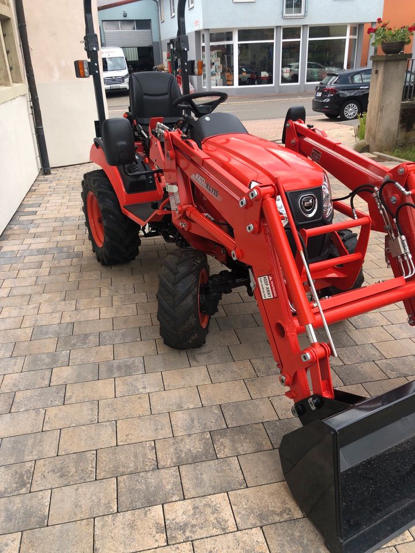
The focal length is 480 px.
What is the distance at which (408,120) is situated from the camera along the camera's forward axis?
945 centimetres

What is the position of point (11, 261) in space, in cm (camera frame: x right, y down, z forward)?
(-210, -16, 516)

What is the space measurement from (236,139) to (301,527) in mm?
2454

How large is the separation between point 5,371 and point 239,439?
1702 millimetres

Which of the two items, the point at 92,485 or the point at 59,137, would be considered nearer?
the point at 92,485

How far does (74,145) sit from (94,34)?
446cm

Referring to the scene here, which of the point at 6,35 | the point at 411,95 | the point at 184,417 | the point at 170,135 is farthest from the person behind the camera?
the point at 411,95

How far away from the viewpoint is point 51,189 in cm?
821

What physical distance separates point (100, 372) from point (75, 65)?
4.52 meters

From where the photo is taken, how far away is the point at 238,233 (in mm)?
2660

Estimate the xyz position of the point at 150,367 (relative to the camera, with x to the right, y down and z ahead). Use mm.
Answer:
(-389, 615, 3258)

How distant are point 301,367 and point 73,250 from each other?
3775 millimetres

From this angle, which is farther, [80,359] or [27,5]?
[27,5]

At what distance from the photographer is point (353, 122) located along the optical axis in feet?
45.0

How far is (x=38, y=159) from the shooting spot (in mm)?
9273

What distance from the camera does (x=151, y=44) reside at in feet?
106

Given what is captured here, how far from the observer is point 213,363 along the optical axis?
3281mm

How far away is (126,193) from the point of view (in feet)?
13.9

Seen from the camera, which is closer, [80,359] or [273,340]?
[273,340]

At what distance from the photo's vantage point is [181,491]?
7.55 feet

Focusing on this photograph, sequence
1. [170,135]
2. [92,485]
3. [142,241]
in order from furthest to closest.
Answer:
[142,241] > [170,135] > [92,485]

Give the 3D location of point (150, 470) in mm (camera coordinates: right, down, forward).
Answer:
(-286, 979, 2426)

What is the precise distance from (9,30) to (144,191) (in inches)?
228
